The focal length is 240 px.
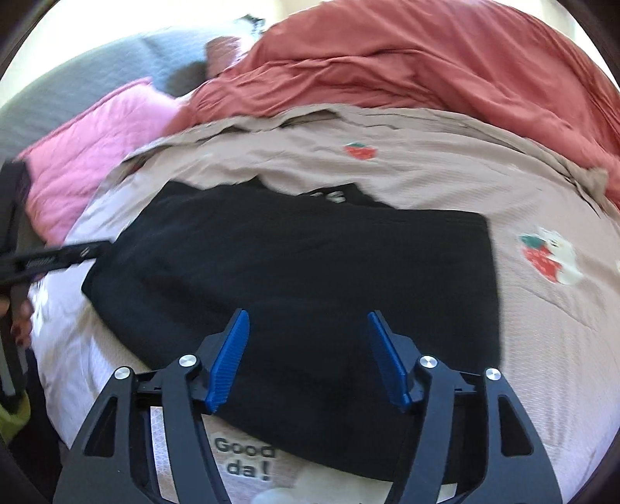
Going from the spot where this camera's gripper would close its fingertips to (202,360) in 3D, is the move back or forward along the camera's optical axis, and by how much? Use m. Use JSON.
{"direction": "back", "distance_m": 0.054}

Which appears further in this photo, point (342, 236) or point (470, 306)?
point (342, 236)

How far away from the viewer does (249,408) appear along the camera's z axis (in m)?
0.12

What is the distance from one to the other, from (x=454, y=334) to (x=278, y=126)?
19.48 inches

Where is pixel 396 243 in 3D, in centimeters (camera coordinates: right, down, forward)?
(7.4, -1.0, 18.7)

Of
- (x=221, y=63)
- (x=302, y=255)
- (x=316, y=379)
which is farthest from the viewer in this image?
(x=221, y=63)

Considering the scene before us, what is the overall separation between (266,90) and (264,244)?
45.4cm

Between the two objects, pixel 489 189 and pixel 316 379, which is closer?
pixel 316 379

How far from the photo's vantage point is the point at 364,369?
0.13m

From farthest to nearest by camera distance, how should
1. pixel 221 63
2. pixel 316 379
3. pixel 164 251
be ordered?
1. pixel 221 63
2. pixel 164 251
3. pixel 316 379

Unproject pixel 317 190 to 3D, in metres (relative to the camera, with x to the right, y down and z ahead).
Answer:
(0.011, -0.071, 0.259)

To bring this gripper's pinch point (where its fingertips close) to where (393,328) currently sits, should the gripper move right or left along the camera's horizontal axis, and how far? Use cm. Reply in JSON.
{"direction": "right", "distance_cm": 5.7}

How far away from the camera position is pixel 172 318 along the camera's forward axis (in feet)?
0.57

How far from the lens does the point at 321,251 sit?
0.628ft

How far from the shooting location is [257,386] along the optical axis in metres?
0.14

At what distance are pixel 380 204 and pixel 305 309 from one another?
140 millimetres

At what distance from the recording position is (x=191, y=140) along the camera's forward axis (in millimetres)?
478

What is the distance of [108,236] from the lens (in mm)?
322

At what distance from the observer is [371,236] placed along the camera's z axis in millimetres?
196

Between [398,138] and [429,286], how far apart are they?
11.49 inches

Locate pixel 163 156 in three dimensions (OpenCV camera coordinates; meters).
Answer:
(-0.351, -0.240, 0.463)

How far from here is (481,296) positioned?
0.15 metres

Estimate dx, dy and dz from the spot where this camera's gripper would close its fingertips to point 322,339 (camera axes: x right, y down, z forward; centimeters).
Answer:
(0.9, 1.9, 1.8)

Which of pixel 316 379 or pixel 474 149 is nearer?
pixel 316 379

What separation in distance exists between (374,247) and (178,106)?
84.6cm

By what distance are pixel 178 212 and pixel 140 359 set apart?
0.17 m

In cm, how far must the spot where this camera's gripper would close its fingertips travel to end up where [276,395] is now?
5.7
